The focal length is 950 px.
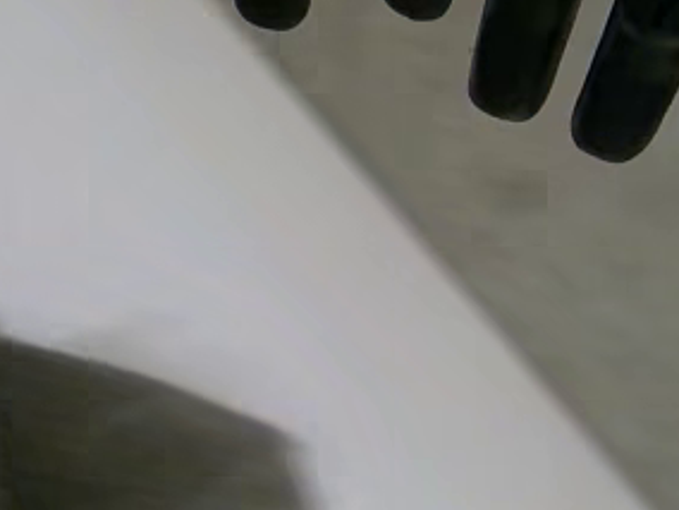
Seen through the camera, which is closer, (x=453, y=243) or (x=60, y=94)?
(x=60, y=94)

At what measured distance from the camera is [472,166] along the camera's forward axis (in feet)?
2.08

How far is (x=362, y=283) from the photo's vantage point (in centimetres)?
53.7

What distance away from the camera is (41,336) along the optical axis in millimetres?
317

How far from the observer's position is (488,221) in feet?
2.09

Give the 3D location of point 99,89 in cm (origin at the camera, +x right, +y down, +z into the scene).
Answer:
(-11.9, -8.1, 46.5)

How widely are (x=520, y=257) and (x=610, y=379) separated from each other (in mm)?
97

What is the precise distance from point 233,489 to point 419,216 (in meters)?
0.35

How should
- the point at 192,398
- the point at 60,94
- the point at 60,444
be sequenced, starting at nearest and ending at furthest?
the point at 60,444 → the point at 192,398 → the point at 60,94

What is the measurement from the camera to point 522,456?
1.737 ft

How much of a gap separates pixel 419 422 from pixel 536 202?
20.9 centimetres

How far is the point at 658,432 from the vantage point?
613 mm

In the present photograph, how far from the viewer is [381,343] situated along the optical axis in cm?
49.8

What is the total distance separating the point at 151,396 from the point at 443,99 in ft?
1.19

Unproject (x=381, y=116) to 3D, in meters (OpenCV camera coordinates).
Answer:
(0.027, -0.092, 0.653)

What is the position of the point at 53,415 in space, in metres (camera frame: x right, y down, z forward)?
(-0.091, 0.051, 0.291)

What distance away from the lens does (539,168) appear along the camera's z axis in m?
0.62

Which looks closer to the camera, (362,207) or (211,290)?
(211,290)

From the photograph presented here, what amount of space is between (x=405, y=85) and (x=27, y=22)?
0.27 meters

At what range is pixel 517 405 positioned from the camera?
578 mm

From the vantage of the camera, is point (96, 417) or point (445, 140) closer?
point (96, 417)

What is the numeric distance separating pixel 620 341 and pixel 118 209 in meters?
0.35

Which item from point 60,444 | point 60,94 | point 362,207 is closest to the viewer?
point 60,444
